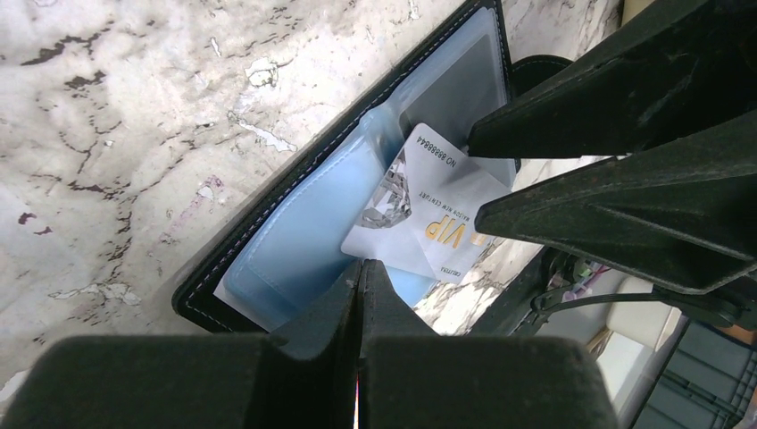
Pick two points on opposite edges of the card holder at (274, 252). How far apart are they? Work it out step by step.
True span ≈ 15.4 cm
Opposite edges: (203, 327), (504, 35)
Span in pixels = √((504 − 203)² + (327 − 35)²) = 419 px
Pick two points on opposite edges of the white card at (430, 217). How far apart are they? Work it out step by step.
True span ≈ 5.4 cm
Opposite edges: (399, 268), (468, 158)
Span in pixels = √((468 − 399)² + (268 − 158)²) = 130 px
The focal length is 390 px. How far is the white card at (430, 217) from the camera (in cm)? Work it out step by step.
Depth = focal length × true span ÷ span in pixels = 390 × 5.4 ÷ 130 = 16.2 cm
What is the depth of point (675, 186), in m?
0.110
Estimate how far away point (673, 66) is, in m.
0.127
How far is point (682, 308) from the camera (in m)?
0.316
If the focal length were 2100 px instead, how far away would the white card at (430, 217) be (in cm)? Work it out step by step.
Depth = focal length × true span ÷ span in pixels = 2100 × 5.4 ÷ 130 = 87.2 cm
